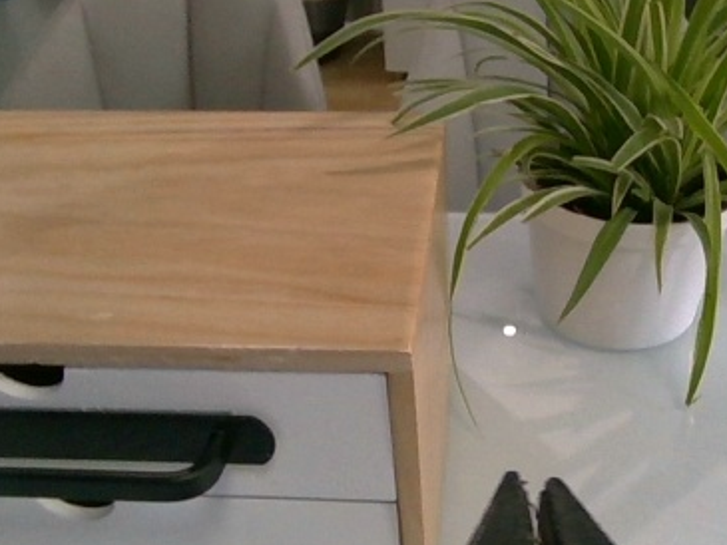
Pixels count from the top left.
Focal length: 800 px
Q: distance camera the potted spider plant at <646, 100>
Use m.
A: 0.544 metres
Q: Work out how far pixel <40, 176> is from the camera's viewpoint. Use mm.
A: 510 millimetres
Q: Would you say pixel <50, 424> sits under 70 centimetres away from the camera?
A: Yes
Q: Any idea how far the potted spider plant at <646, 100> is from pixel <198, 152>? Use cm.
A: 30.5 centimetres
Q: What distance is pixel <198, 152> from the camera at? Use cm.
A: 52.6 centimetres
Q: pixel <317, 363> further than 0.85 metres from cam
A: No
